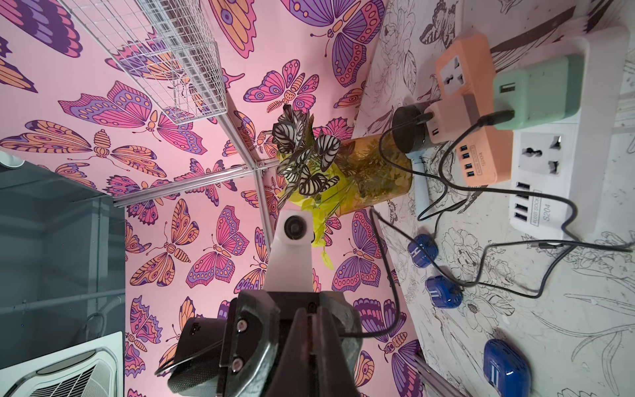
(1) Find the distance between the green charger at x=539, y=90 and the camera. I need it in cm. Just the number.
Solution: 15.4
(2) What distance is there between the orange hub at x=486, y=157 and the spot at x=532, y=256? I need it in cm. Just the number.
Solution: 12.0
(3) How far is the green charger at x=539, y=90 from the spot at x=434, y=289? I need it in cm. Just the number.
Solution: 37.2
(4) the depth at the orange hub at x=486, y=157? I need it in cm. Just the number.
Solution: 25.0
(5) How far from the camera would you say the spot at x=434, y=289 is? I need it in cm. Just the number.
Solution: 42.9
